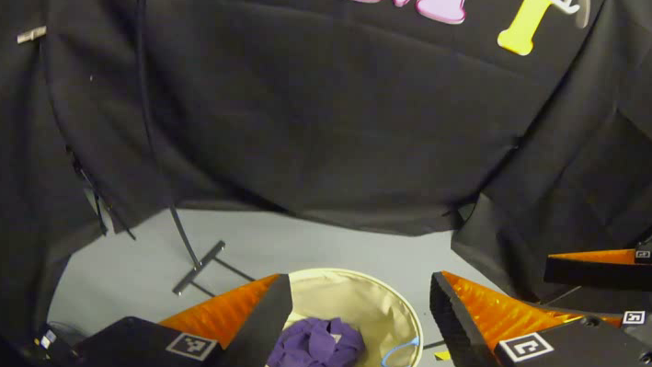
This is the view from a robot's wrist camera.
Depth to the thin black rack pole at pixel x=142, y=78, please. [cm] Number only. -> 44.3
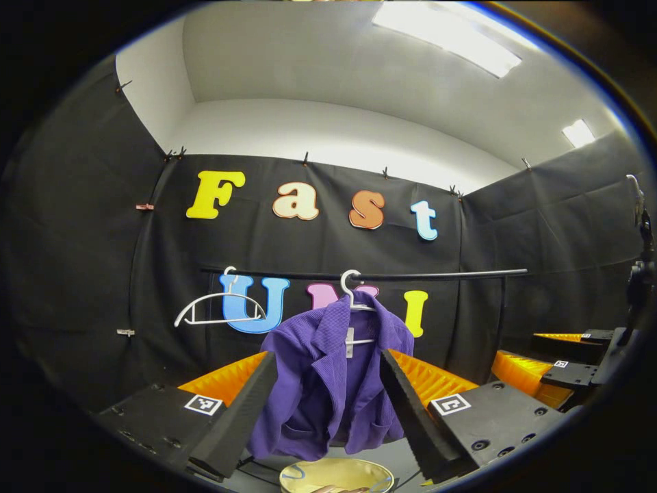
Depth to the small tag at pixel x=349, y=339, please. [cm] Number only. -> 48.3
